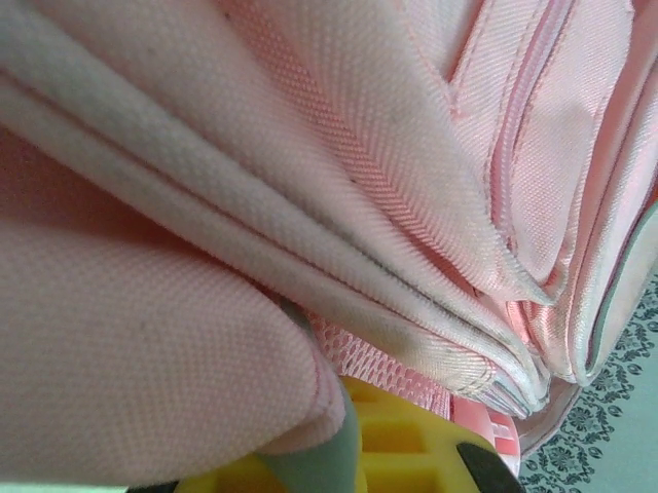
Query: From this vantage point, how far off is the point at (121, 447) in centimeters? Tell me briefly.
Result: Close to 5.1 cm.
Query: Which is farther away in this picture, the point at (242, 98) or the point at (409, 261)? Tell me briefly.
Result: The point at (409, 261) lies farther out.
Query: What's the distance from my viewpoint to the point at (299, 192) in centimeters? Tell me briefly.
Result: 6.9 cm or so.
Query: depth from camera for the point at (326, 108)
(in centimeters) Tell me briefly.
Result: 7.5 cm.
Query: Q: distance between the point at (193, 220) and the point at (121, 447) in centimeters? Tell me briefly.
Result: Around 3.2 cm, point to point.
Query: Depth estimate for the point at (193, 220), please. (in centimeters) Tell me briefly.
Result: 6.0 cm or so.
